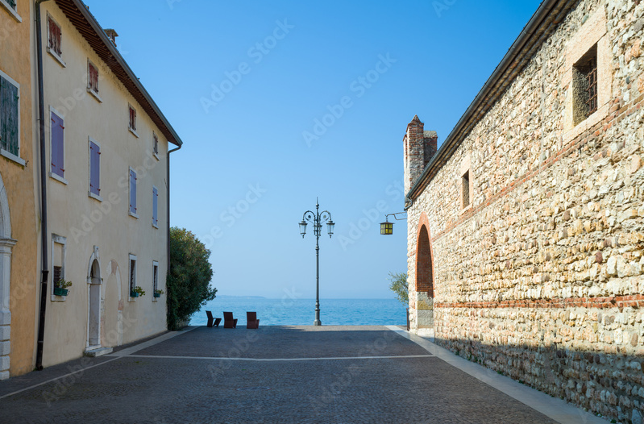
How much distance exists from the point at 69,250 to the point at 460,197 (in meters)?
9.28

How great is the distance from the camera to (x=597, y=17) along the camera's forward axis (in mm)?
7560

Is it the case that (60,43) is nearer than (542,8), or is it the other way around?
(542,8)

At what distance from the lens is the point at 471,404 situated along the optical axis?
321 inches

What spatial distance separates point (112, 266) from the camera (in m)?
16.9

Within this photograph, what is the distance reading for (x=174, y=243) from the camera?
26.4m

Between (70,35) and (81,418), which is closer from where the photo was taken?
(81,418)

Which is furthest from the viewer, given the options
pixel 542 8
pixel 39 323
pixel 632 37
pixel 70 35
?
pixel 70 35

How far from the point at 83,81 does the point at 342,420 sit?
11422mm

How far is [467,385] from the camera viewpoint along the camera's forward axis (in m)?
9.83

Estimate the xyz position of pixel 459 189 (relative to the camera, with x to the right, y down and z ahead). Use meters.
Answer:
(3.40, -0.57, 15.55)

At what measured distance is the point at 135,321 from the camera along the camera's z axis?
1927 cm

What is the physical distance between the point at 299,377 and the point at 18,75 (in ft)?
24.5

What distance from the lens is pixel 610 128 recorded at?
710cm

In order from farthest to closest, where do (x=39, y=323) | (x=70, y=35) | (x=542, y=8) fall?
1. (x=70, y=35)
2. (x=39, y=323)
3. (x=542, y=8)

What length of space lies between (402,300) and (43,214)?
93.9 feet

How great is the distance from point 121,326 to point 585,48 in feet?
46.7

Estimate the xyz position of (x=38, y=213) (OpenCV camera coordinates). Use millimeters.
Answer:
(-5559, 24, 11857)

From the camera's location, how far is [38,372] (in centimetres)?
1126

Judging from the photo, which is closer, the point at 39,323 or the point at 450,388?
the point at 450,388

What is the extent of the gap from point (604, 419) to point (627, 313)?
1.31 metres

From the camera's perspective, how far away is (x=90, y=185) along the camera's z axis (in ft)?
49.7

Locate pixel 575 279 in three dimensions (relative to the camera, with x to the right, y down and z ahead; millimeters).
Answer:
(3264, 870, 8099)
